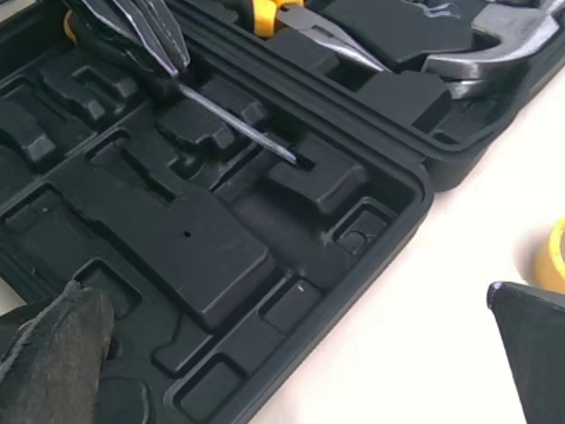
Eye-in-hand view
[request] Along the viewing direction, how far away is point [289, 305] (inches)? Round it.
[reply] Roughly 8 in
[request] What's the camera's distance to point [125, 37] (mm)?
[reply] Roughly 257 mm
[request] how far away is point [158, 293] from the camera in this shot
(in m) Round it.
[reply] Roughly 0.21 m
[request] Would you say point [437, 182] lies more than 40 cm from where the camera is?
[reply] No
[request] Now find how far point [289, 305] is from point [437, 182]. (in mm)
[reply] Roughly 89 mm
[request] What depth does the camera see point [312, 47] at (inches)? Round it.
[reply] Roughly 11 in
